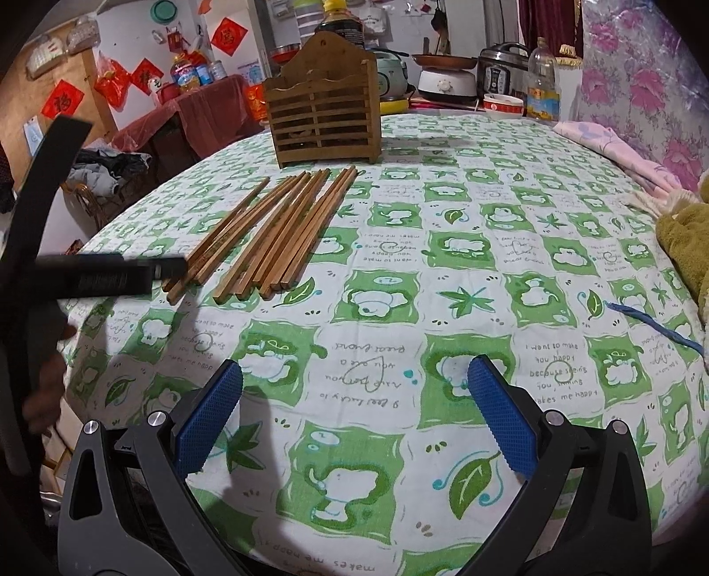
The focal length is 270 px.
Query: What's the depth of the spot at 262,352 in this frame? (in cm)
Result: 12.8
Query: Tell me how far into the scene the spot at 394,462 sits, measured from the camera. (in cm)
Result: 8.4
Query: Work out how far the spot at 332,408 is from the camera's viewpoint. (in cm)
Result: 10.4
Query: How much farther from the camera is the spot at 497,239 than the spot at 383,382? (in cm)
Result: 6.6
